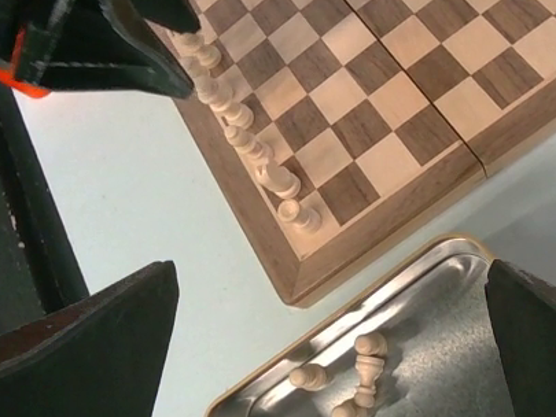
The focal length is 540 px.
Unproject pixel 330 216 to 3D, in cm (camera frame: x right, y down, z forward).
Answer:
(3.2, 0.5, 32.8)

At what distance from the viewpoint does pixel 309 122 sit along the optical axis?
353 mm

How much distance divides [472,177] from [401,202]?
0.043 m

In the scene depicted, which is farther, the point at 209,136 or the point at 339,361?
the point at 209,136

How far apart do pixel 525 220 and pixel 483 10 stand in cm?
13.3

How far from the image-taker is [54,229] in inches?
18.53

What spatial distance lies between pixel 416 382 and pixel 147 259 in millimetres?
217

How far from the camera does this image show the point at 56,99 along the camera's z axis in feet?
1.666

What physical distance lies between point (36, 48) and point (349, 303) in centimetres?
18.6

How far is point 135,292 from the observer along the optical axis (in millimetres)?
124

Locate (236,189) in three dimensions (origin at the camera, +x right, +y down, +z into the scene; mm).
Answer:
(-27, -12, 364)

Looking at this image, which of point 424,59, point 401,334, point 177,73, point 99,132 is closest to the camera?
point 177,73

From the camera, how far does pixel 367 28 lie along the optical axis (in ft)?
1.162

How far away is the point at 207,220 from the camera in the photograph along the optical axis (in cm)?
39.7

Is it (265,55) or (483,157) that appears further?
(265,55)

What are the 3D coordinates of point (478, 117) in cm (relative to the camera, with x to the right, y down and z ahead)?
(11.7, -5.3, 30.3)

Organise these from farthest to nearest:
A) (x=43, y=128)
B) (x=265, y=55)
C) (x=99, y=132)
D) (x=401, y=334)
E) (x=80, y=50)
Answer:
(x=43, y=128) > (x=99, y=132) > (x=265, y=55) > (x=401, y=334) > (x=80, y=50)

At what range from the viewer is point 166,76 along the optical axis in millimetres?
284

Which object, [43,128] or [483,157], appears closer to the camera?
[483,157]

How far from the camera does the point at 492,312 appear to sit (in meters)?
0.140

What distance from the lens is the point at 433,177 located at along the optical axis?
1.002 feet

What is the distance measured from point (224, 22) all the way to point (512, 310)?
34.5 centimetres

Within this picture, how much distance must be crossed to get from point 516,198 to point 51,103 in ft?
1.349
